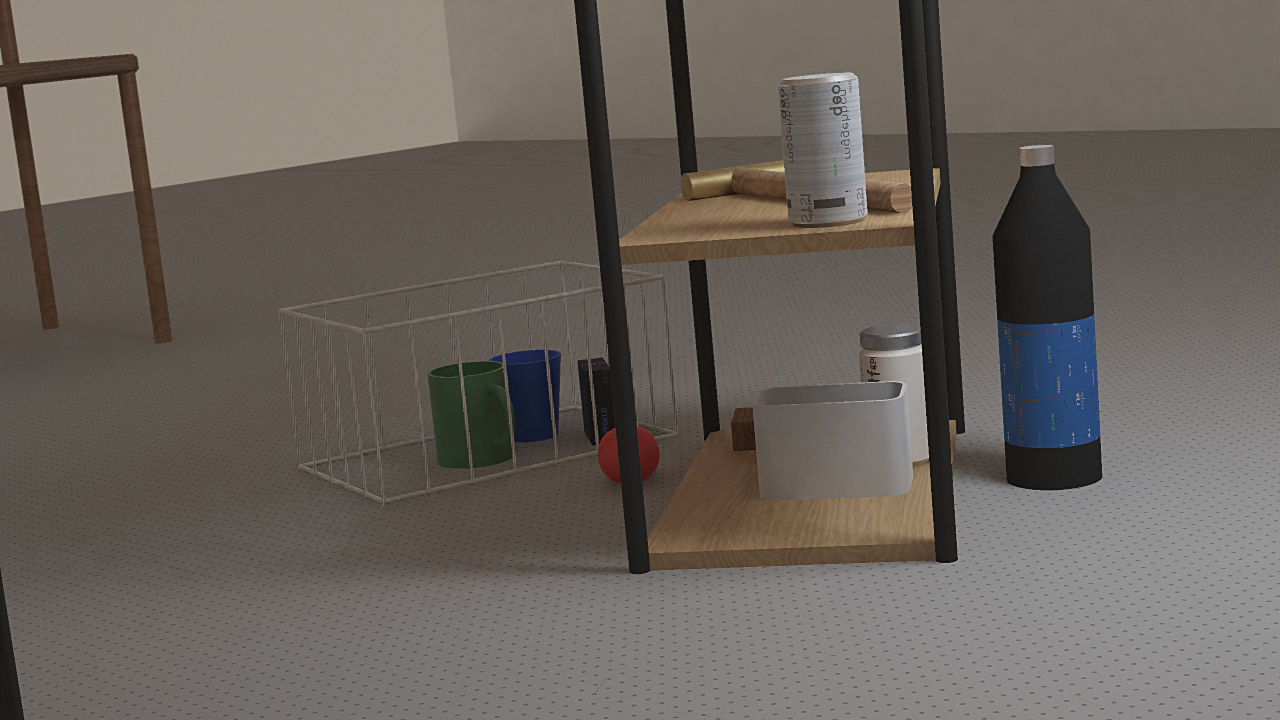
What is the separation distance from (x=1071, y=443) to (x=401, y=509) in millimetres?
655

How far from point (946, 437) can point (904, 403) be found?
18.4 centimetres

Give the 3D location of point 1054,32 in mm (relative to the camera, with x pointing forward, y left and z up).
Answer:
(5312, -1130, 893)

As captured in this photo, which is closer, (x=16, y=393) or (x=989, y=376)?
(x=989, y=376)

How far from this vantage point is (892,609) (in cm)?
149.7

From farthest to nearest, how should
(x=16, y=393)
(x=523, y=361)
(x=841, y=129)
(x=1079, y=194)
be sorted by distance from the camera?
(x=1079, y=194), (x=16, y=393), (x=523, y=361), (x=841, y=129)

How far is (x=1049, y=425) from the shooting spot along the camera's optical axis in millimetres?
1775

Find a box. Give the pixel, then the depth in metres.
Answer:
(599,396), 2.128 metres

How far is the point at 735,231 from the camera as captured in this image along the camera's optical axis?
5.353 ft

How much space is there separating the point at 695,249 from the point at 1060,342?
38.1cm

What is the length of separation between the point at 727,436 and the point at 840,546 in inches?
17.43

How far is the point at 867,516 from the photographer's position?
170.2cm

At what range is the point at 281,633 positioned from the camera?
157.9 cm

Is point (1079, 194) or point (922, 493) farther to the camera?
point (1079, 194)

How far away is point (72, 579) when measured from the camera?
1796mm

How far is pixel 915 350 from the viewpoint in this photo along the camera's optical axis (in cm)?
183.8

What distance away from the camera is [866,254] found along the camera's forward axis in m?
3.380

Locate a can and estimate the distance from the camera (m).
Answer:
[823,150], 1.587 m

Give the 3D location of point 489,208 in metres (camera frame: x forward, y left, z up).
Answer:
(4.738, 0.366, 0.368)
